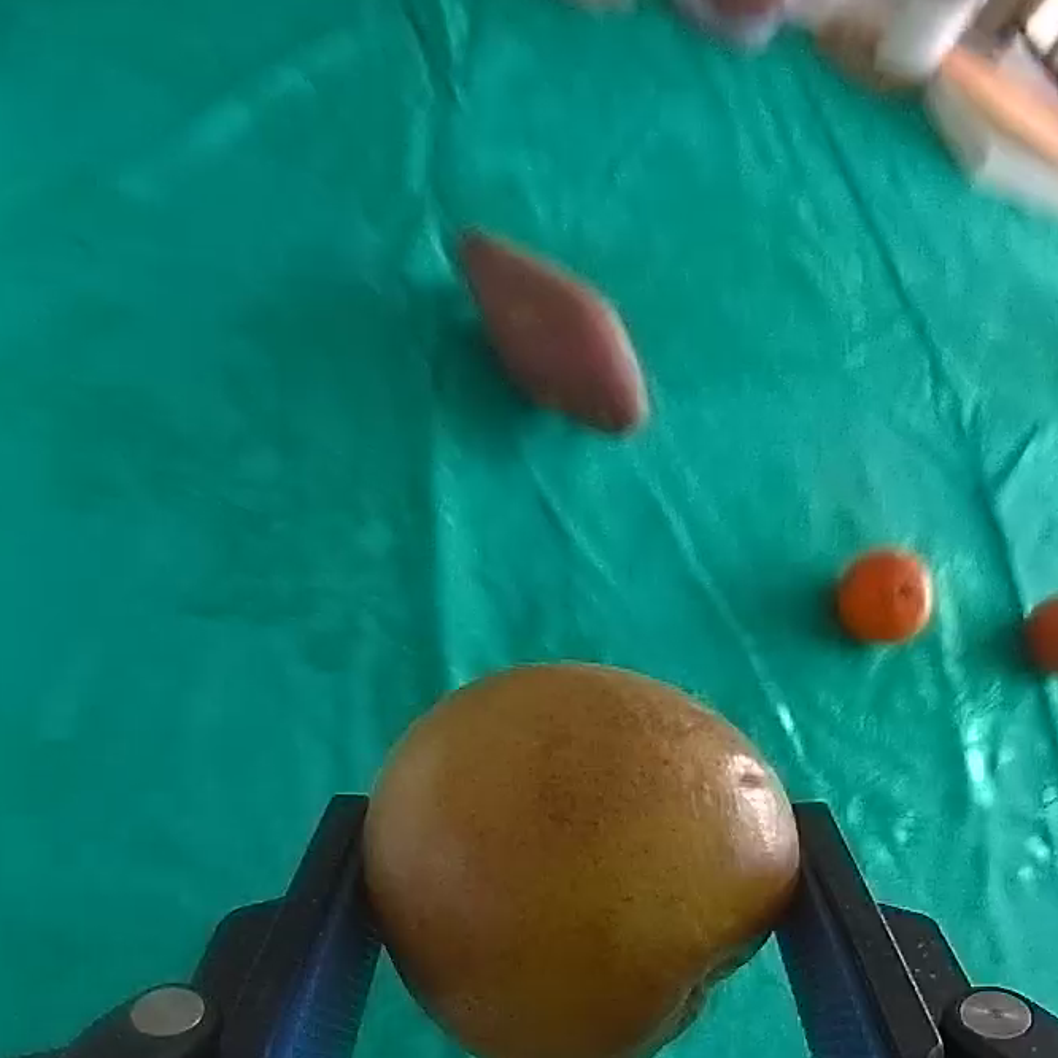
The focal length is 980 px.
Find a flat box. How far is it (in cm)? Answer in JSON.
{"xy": [1049, 158], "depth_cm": 55.0}
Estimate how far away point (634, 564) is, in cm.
30.4
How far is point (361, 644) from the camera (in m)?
0.258
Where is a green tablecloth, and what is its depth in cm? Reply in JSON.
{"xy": [207, 475], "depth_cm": 26.3}
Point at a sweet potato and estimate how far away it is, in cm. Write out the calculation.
Position in the image: (552, 332)
Opposite edges: (496, 359), (606, 301)
Size in pixels = √((606 − 496)² + (359 − 301)²) = 124 px
True size ≈ 3.9 cm
Depth = focal length × true size ÷ size in pixels = 980 × 3.9 ÷ 124 = 30.8 cm
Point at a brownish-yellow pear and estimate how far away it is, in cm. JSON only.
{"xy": [580, 872], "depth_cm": 8.8}
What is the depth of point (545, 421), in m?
0.318
